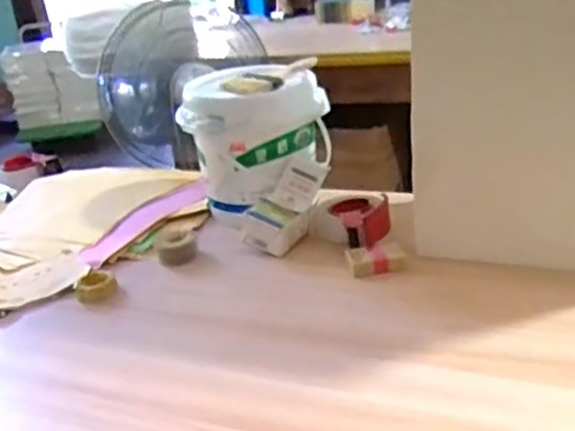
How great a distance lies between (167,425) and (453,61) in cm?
64.1

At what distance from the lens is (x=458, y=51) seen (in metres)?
1.012

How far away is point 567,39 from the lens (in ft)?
3.197

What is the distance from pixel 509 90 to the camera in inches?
40.08

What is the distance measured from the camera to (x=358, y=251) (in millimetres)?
1126

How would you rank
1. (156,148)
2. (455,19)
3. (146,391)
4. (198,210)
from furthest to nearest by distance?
1. (156,148)
2. (198,210)
3. (455,19)
4. (146,391)

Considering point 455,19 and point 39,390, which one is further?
point 455,19

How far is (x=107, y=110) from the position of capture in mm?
2762

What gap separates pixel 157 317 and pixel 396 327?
355 millimetres

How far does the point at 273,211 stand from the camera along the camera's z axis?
3.915ft

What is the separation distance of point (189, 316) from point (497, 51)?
596 mm

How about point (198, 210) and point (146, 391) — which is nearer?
point (146, 391)

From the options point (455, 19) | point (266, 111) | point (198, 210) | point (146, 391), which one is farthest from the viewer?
point (198, 210)

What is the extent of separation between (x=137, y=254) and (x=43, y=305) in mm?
191

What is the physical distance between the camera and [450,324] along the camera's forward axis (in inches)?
38.37

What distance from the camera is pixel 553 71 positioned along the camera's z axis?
99.3cm

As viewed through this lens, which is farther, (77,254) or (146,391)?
(77,254)

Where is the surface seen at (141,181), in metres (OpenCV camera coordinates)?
(-0.316, -0.073, 1.508)

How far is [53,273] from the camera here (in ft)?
3.965

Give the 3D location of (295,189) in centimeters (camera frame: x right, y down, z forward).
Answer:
(1.4, -4.8, 125.3)

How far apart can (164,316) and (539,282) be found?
56.0 centimetres

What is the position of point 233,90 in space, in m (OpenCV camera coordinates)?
(-0.100, -0.234, 1.294)
